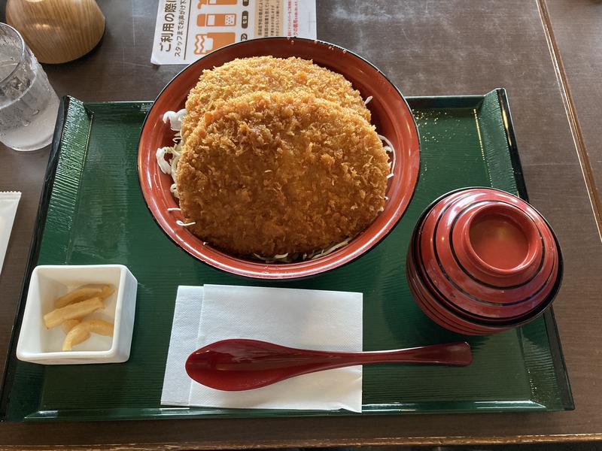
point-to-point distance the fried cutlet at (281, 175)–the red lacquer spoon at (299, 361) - 135 mm.
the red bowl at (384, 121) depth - 453 mm.
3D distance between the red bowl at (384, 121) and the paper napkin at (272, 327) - 185 mm.
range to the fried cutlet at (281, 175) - 405 mm.
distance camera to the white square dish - 418 mm.
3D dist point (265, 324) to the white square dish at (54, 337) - 157 mm.
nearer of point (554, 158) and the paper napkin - The paper napkin.
